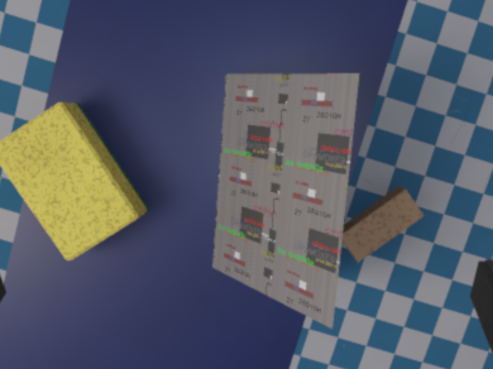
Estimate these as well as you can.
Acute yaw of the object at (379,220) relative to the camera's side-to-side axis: 37 deg
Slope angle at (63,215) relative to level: 0 deg
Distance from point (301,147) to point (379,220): 91 millimeters
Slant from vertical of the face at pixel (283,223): 38 deg
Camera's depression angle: 82 deg
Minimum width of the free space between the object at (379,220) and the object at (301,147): 8 millimeters
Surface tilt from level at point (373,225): 0 deg
